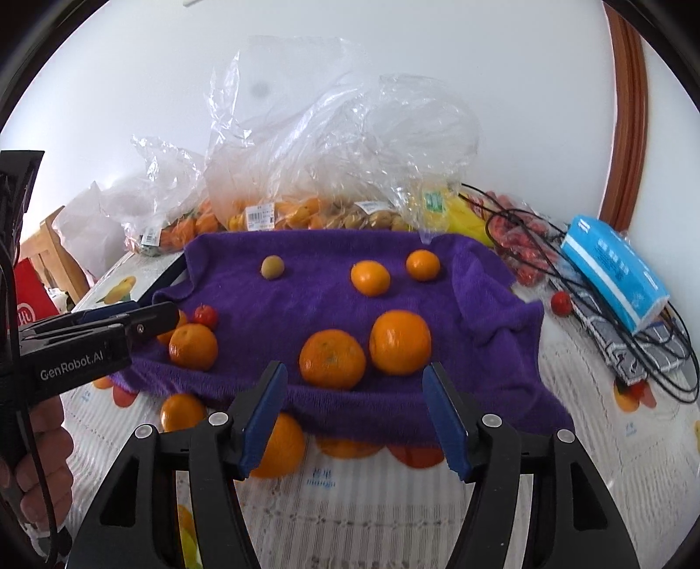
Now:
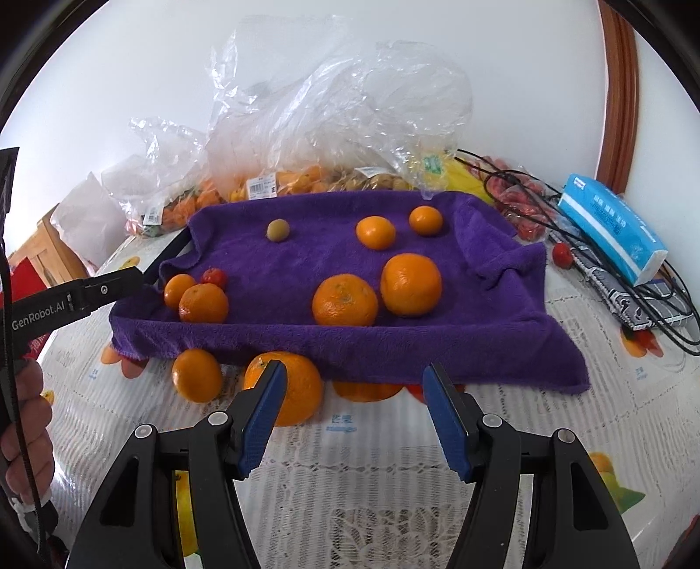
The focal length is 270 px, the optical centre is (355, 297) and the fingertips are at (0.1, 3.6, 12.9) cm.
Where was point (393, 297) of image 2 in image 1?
[381, 357]
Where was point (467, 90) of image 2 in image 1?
[473, 130]
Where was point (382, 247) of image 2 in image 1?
[376, 293]
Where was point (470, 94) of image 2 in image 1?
[476, 134]
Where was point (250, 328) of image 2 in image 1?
[236, 382]
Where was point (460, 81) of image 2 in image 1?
[467, 120]
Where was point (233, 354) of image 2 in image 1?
[220, 403]
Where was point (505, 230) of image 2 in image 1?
[504, 280]
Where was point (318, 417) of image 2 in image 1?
[299, 470]
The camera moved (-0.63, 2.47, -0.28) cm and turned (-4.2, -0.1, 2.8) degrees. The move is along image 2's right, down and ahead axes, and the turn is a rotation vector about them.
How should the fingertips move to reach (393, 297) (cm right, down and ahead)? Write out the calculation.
Match in image 1: (381, 357)
Lens distortion: small
With the camera's turn undone = (381, 357) rotated by (4.2, 0.1, -2.8) degrees = (384, 335)
Shift in y = 335 − 297 = 38 px
Pixels from centre = 335 − 297 = 38 px
Depth = (focal length × move down − pixels from centre × move ahead) ÷ shift = (270 × 2.47 − 38 × (-0.28)) ÷ 38 = (666.9 − (-10.64)) ÷ 38 = 677.54 ÷ 38 = 17.8 cm
Right of the camera = (x − centre x) × depth ÷ focal length = (393 − 355) × 17.8 ÷ 270 = 2.5 cm
Down from the camera = (y − centre y) × depth ÷ focal length = (297 − 297) × 17.8 ÷ 270 = 0.0 cm
From the fingertips = (right, down, depth) − fingertips = (2.5, 0.0, 17.8) − (0.1, 3.6, 12.9) = (2.4, -3.6, 4.9) cm
Between the fingers? no
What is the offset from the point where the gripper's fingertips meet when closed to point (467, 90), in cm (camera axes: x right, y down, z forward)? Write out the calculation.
Match in image 1: (473, 130)
Lens distortion: too large to triangulate
Depth ≈ 17.0 cm
Right of the camera ≈ 9.8 cm
Down from the camera ≈ -18.2 cm
From the fingertips = (right, down, depth) − fingertips = (9.8, -18.2, 17.0) − (0.1, 3.6, 12.9) = (9.7, -21.8, 4.1) cm
Between the fingers? no
